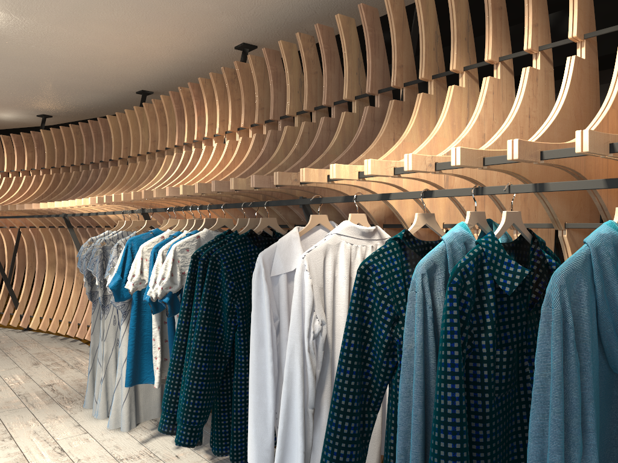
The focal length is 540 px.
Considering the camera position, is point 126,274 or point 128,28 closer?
point 126,274

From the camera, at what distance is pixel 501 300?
60.5 inches

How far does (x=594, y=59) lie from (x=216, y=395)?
220cm

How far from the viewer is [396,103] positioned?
276 centimetres

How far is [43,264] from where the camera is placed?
6.77 m

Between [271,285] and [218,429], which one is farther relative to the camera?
[218,429]

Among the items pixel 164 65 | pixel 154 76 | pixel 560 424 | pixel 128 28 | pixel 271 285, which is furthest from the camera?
pixel 154 76

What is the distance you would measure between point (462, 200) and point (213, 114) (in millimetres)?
2697

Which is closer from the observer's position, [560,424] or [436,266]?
[560,424]

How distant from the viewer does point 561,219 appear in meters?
1.98

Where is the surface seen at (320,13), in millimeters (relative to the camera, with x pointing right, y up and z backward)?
(81, 1441, -3691)

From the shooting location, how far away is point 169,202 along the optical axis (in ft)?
12.9

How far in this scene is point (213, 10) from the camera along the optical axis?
11.9ft

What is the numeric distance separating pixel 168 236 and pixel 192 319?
884mm

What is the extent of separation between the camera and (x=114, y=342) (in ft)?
12.2

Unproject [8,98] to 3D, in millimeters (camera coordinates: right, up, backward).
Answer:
(-3417, 1407, -6078)

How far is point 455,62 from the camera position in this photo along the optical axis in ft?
8.13

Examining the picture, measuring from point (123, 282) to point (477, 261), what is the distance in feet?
7.42

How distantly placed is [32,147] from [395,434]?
664 cm

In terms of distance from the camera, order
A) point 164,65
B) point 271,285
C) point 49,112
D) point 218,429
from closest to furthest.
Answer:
1. point 271,285
2. point 218,429
3. point 164,65
4. point 49,112

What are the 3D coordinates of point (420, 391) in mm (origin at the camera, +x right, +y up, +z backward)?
(305, -464, -1465)

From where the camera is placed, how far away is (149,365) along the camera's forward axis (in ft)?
10.6

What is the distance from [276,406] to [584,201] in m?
1.46
